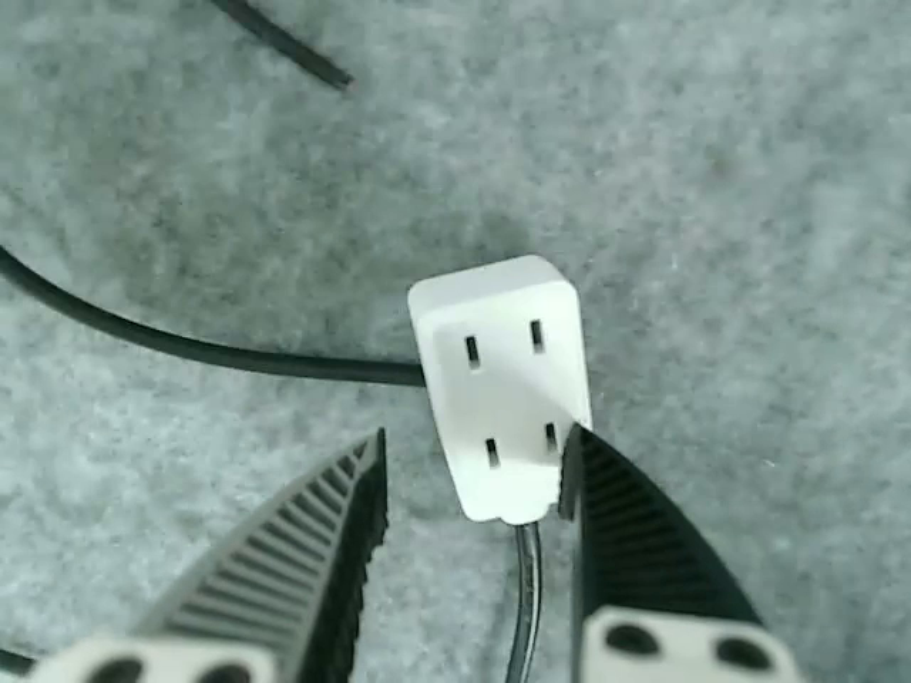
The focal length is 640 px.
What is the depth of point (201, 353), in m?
0.126
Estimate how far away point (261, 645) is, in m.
0.075
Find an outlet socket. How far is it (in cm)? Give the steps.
Location: (498, 383)
Opposite edges: (484, 266), (543, 516)
Size in pixels = √((543 − 484)² + (516 − 266)²) = 257 px
Actual size ≈ 5.2 cm
Depth = focal length × actual size ÷ size in pixels = 640 × 5.2 ÷ 257 = 12.9 cm
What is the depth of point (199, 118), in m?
0.112
